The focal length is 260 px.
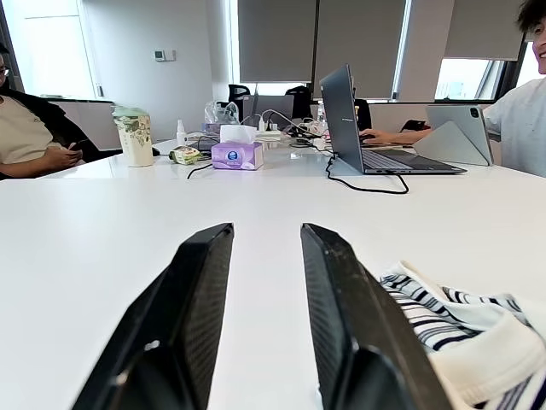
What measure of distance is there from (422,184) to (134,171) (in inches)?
26.60

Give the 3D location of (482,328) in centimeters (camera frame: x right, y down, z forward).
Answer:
(14.1, 7.4, 17.4)

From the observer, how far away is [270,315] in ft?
0.663

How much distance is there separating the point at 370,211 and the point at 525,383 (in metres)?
0.285

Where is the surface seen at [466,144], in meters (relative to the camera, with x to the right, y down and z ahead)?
(0.555, -0.215, 0.749)

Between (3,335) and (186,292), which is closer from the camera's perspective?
(186,292)

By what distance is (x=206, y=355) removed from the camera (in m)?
0.065

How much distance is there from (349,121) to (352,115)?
0.030 meters

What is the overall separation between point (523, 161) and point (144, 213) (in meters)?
1.109

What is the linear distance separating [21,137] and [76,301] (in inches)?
49.95

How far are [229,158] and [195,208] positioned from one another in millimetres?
290

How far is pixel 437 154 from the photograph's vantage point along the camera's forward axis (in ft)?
2.639

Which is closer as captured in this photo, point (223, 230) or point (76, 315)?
point (223, 230)

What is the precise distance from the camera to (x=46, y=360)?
168mm

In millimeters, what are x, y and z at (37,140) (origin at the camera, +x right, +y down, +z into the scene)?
(-1016, -337, 1100)

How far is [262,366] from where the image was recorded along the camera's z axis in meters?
0.162

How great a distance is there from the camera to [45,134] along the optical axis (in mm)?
1138

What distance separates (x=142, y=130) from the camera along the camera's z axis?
67.5cm

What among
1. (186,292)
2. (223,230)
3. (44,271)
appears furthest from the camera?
(44,271)

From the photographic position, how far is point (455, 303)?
0.633 ft

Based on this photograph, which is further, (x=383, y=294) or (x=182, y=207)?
(x=182, y=207)

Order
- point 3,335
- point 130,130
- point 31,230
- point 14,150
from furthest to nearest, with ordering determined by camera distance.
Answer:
1. point 14,150
2. point 130,130
3. point 31,230
4. point 3,335

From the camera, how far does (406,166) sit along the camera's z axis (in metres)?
0.649
